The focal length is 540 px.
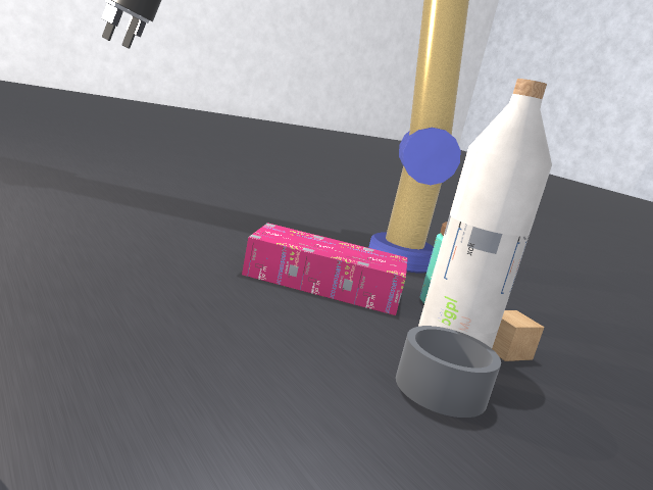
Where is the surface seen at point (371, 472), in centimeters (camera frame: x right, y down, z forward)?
(3.4, 17.0, 40.6)

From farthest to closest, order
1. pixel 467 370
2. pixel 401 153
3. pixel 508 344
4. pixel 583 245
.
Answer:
1. pixel 583 245
2. pixel 401 153
3. pixel 508 344
4. pixel 467 370

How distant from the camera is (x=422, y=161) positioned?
868mm

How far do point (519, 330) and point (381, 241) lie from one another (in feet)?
1.094

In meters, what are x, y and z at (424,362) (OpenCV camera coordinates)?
(0.091, 0.109, 0.505)

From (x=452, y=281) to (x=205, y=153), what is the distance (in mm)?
1217

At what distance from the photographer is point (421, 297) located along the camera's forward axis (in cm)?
77.5

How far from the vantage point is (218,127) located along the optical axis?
245.3 cm

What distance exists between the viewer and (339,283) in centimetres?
71.5

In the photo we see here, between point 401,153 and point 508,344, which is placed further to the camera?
point 401,153

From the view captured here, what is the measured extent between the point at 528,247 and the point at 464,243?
2.571ft

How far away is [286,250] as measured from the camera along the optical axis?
716mm

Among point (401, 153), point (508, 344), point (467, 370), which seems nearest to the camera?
point (467, 370)

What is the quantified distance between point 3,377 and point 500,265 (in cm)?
47.9

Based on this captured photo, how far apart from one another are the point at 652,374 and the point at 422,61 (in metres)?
0.543

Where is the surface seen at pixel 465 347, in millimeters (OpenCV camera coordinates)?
(145, 107, 570)

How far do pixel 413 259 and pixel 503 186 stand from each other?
352 mm

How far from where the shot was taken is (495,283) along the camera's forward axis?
1.941 ft

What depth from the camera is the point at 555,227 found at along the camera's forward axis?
167.3 centimetres

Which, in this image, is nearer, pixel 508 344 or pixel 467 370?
pixel 467 370

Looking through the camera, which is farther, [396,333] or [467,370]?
[396,333]

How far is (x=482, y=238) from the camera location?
579 mm

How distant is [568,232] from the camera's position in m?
1.632
